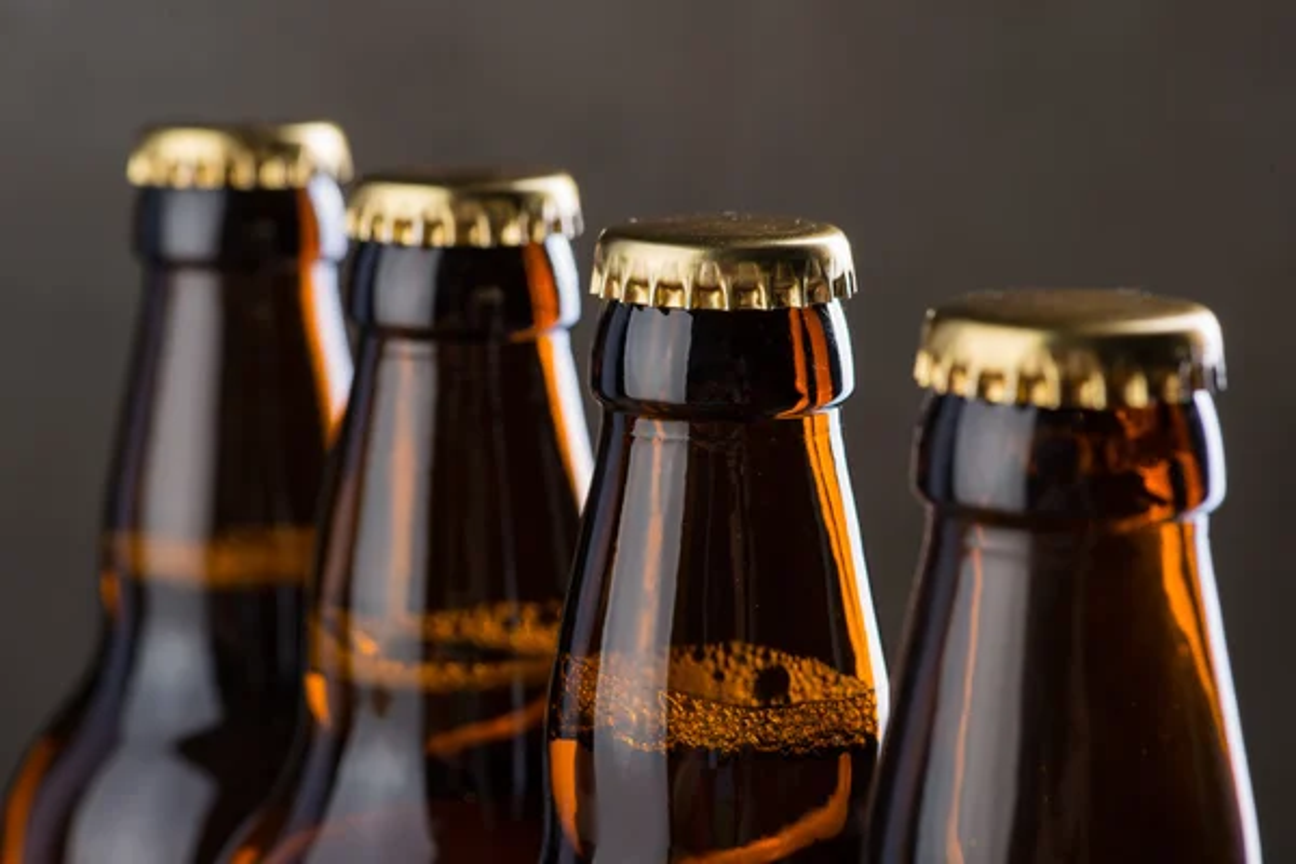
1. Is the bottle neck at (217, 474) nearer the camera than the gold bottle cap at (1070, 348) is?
No.
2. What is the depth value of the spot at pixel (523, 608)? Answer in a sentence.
Relative to the camera, the spot at pixel (523, 608) sits at a depth of 37.4 centimeters.
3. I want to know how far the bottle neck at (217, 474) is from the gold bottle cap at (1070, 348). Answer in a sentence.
The straight-line distance between the bottle neck at (217, 474) and the gold bottle cap at (1070, 348) is 18.3 centimeters.
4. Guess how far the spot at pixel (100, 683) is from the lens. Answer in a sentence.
Measured from the camera, the spot at pixel (100, 683) is 44.9 centimeters away.
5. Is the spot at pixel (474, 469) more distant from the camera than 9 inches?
Yes.
